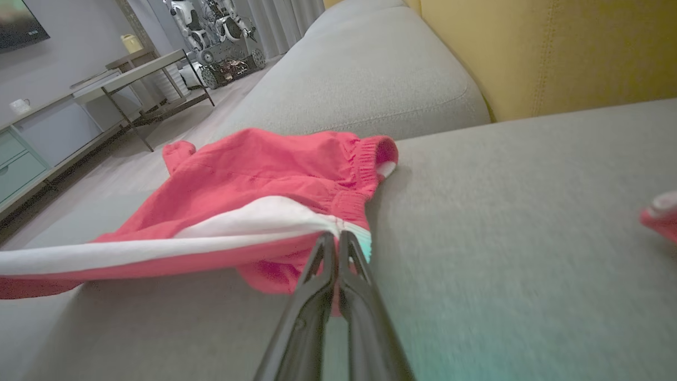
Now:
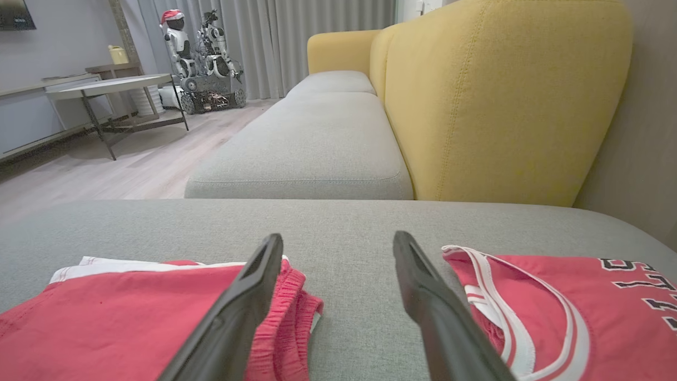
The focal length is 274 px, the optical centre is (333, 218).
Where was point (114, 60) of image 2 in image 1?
[128, 49]
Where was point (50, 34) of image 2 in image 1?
[65, 39]
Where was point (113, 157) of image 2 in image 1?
[150, 148]
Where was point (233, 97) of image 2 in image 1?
[251, 59]
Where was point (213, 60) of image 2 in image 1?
[223, 23]
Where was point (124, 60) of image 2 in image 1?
[138, 47]
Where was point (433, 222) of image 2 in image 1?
[567, 149]
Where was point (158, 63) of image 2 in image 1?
[172, 43]
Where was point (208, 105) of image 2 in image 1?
[229, 75]
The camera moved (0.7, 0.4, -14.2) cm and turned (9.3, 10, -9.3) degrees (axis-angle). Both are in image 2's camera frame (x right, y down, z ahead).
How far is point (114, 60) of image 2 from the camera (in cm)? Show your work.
Match in image 1: (128, 49)
Lens distortion: too large to triangulate
Depth: about 250.0 cm
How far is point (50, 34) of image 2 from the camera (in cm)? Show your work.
Match in image 1: (65, 39)
Lens distortion: too large to triangulate
Depth: about 206.1 cm
